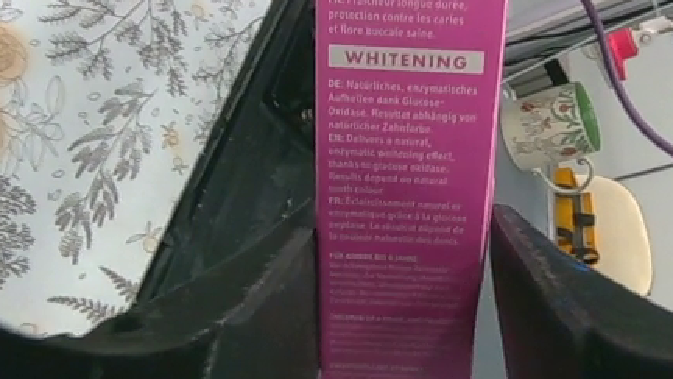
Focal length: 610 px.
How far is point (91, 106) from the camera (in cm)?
30.9
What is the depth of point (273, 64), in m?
0.450
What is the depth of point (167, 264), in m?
0.322
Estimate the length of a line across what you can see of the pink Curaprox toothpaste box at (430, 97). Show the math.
True span ≈ 3.2 cm
Edges: (317, 97), (497, 98)
Apparent span = sqrt((497 - 317)^2 + (98 - 97)^2) = 180 px
